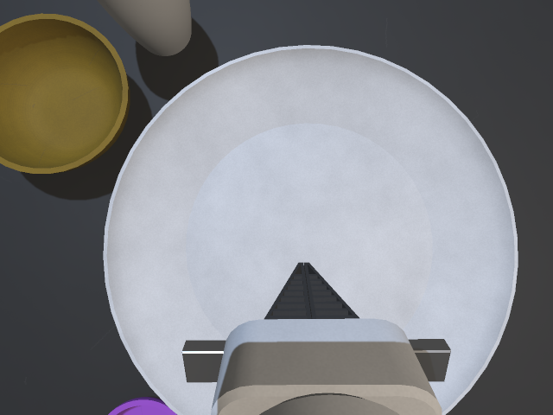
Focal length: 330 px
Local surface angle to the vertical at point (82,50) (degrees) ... 37 degrees
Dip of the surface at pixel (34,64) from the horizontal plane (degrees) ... 46 degrees
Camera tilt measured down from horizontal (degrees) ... 86 degrees
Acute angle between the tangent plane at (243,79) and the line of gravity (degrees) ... 62 degrees
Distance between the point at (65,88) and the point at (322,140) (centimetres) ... 16.3 cm
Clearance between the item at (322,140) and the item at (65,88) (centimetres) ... 0.9 cm
